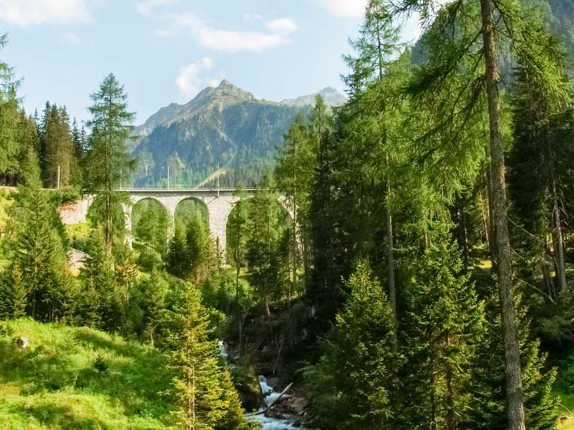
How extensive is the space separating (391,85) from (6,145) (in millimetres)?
15773

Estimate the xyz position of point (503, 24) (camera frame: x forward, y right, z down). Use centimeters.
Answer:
(1084, 472, -420)

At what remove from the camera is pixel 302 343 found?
33.7m

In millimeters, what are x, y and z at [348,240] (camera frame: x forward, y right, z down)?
(25591, 3229, 1400)

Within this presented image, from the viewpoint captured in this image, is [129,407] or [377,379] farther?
[129,407]

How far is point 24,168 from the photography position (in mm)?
53053

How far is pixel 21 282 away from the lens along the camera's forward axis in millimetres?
26266

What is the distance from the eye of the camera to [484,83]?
10.6 m

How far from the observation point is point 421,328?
1553 centimetres

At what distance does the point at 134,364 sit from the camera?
81.3 ft

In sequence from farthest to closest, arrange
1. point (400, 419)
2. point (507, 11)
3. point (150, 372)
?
point (150, 372) → point (400, 419) → point (507, 11)

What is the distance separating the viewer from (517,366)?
985 cm

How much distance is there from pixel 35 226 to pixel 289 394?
62.1 feet

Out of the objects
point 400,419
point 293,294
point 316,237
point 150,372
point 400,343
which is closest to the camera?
point 400,419

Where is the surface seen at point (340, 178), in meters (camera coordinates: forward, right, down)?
(23.02, 2.54, -1.76)

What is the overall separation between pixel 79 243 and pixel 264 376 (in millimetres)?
26870

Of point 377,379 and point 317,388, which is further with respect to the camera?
point 317,388

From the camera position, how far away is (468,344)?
50.8 ft

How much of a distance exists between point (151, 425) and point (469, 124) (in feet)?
56.5

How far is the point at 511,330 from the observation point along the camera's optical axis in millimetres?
10005

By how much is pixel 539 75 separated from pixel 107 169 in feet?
82.1

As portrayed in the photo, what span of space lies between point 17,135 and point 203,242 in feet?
124

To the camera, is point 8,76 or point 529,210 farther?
point 529,210
